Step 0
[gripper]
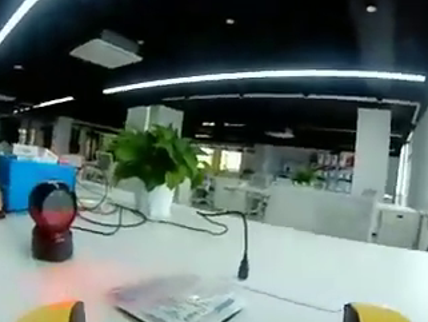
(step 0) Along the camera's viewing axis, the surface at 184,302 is 338 millimeters out.
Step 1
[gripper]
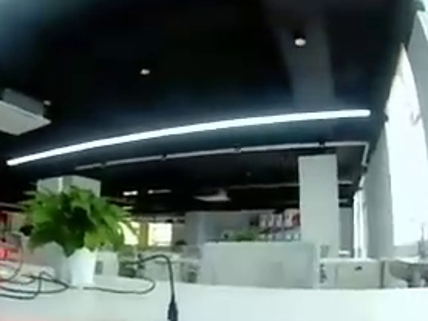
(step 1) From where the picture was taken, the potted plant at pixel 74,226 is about 881 millimeters away.
